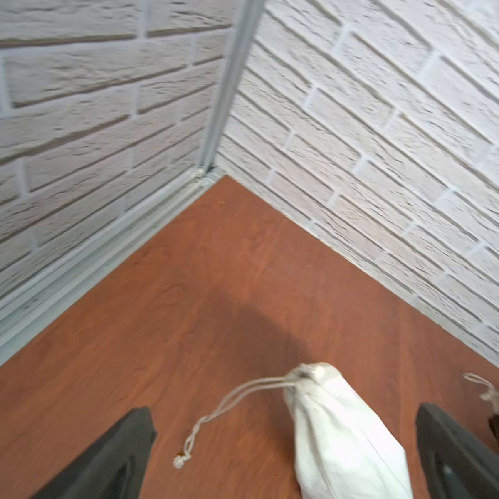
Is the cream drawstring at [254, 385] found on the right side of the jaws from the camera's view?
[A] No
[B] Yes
A
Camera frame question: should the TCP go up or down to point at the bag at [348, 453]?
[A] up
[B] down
B
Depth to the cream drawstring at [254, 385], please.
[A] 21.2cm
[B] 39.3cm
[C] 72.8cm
B
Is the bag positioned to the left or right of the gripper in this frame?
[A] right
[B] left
A
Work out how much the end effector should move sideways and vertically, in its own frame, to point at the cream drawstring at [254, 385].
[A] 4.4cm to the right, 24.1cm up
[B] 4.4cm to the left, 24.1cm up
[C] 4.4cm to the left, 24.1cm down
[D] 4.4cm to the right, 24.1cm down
C
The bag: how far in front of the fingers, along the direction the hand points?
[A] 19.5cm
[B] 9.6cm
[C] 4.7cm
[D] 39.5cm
B
